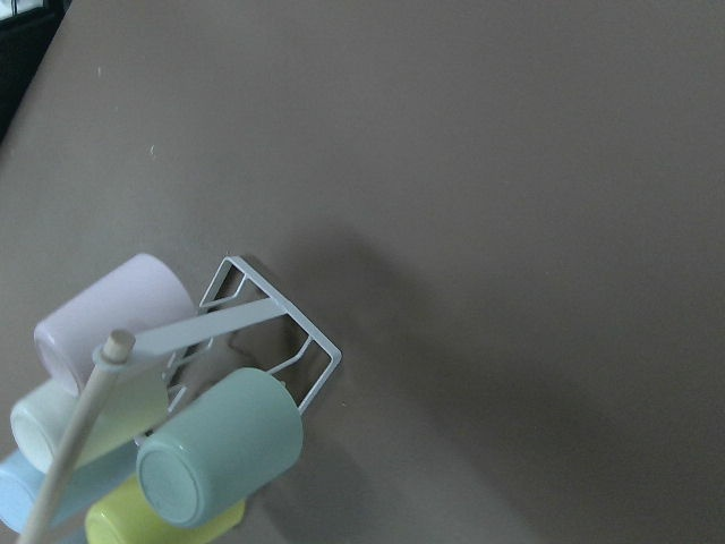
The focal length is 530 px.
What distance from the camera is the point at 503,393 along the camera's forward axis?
362mm

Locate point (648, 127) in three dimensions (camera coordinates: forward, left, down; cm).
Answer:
(29.6, -16.0, -8.3)

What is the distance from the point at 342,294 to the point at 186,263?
17.1 cm

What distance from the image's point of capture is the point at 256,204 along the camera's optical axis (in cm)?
44.0

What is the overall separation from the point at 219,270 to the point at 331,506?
0.227m

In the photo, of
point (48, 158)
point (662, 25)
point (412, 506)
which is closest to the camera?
point (662, 25)

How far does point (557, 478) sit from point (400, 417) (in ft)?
0.385

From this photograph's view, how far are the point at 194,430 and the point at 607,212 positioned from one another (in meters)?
0.260

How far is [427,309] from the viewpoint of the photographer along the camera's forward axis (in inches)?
14.95

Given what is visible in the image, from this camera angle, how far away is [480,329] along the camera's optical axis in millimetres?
362

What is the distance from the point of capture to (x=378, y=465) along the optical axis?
421 mm

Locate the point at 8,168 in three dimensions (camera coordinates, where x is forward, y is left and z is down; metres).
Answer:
(0.612, 0.414, -0.125)

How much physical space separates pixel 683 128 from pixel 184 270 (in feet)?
1.343

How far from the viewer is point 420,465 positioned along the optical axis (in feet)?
1.321

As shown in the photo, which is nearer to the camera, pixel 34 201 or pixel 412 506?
pixel 412 506

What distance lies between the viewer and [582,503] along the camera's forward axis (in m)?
0.347

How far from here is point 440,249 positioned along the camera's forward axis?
36.8cm

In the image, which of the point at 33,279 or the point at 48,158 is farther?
the point at 33,279

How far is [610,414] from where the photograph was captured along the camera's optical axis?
330mm

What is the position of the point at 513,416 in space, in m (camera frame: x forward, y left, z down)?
(0.361, -0.103, 0.097)

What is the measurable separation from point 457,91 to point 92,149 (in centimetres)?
38.4

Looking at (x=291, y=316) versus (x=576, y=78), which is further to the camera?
(x=291, y=316)

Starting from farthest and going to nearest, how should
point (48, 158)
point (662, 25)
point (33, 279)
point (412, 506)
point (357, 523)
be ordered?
point (33, 279)
point (48, 158)
point (357, 523)
point (412, 506)
point (662, 25)
